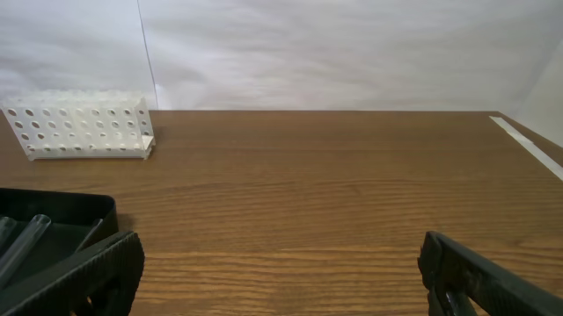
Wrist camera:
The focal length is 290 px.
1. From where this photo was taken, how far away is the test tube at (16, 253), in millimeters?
290 millimetres
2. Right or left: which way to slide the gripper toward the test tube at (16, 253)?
Left
